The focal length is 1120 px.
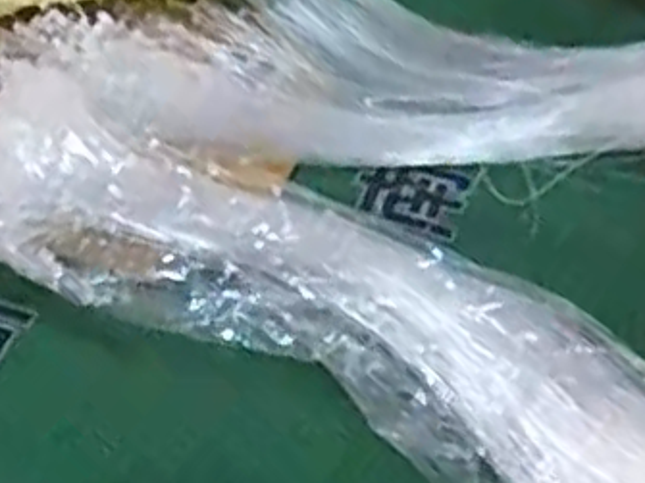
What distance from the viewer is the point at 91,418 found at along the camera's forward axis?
0.484m

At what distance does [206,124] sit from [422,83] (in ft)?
0.458

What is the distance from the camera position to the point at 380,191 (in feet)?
1.943

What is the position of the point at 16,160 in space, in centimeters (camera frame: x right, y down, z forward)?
(-13.7, -3.5, 50.4)

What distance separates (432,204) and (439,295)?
10.8 cm

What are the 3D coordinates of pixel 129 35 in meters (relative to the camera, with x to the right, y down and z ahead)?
(-0.106, -0.112, 0.627)

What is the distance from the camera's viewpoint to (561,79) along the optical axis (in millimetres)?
659

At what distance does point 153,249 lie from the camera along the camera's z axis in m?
0.516

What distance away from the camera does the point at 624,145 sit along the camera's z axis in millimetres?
629

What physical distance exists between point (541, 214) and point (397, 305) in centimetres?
13.6

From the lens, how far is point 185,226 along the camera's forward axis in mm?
523

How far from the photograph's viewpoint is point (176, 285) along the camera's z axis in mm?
517

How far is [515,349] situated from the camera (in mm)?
472

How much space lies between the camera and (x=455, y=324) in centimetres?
48.3

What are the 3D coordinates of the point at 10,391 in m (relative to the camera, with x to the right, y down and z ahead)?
(-0.140, 0.068, 0.493)

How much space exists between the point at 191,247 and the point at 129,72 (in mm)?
138
